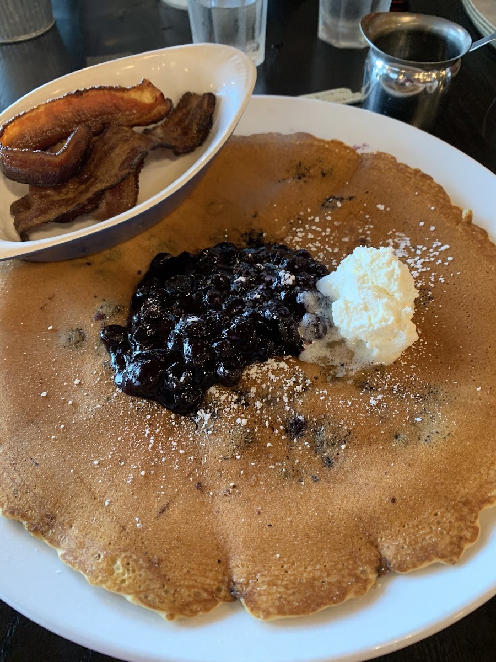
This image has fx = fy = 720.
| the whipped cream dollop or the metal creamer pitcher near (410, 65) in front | the whipped cream dollop |
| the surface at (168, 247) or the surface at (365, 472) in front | the surface at (365, 472) |
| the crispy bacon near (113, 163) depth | 39.7 cm |
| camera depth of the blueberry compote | 36.6 cm |
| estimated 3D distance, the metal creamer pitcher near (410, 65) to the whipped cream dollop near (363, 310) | 18.1 cm |
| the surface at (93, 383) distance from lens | 35.9 cm |
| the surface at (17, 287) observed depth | 38.8 cm |
